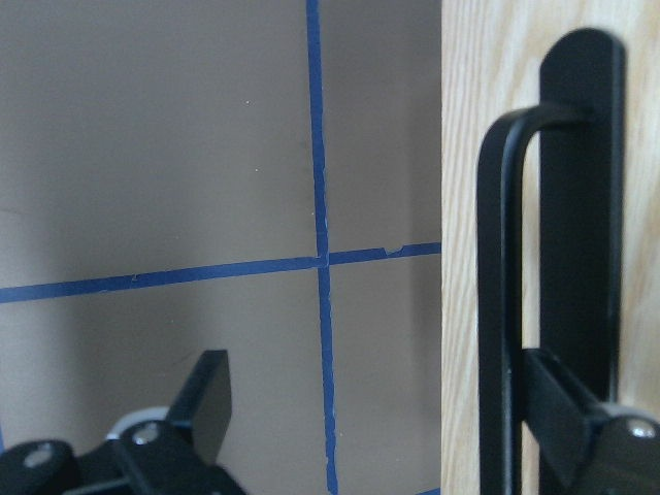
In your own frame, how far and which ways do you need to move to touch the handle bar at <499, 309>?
0.035 m to the right; 0.025 m up; 0.017 m back.
